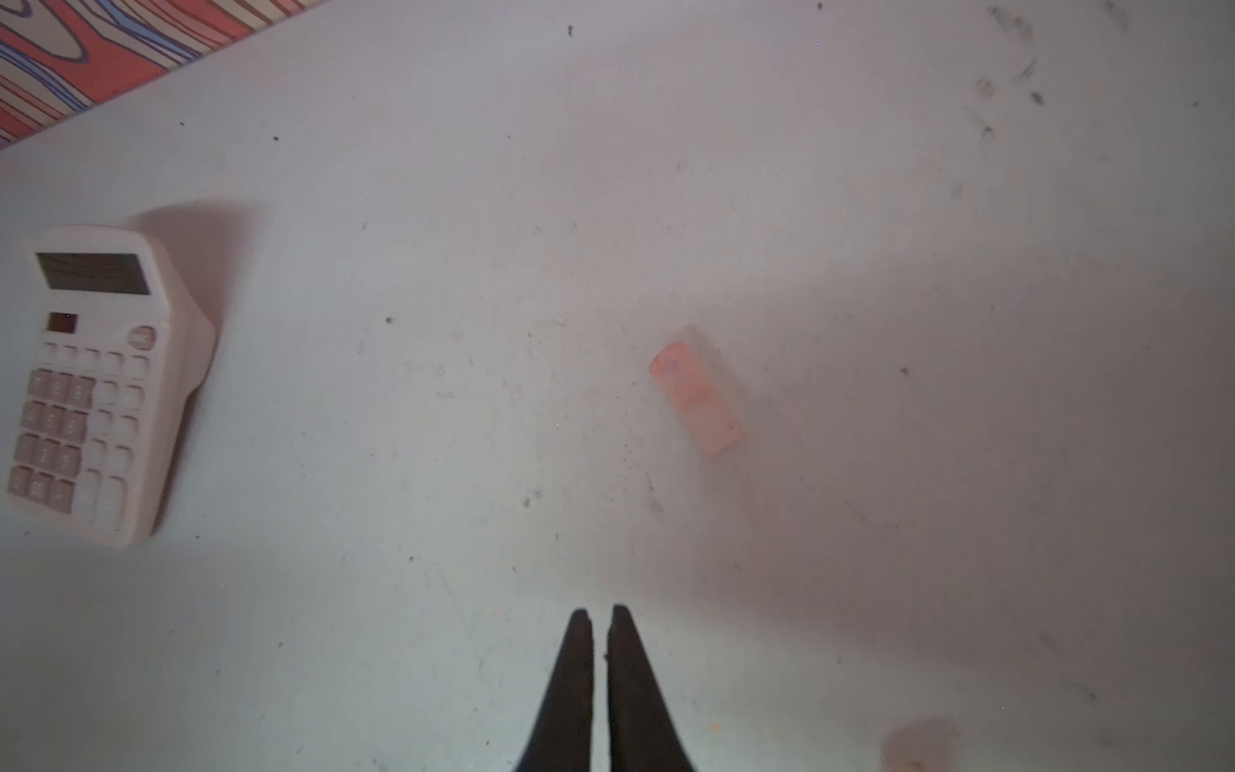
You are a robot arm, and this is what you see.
(1) Before I do anything, I need to know how wide the loose pale pink cap at (695, 397) is.
a: 2.7 centimetres
b: 1.7 centimetres
Solution: b: 1.7 centimetres
(2) What's the real length of the loose pale pink cap at (695, 397), longest dimension?
a: 2.2 centimetres
b: 4.0 centimetres
Solution: b: 4.0 centimetres
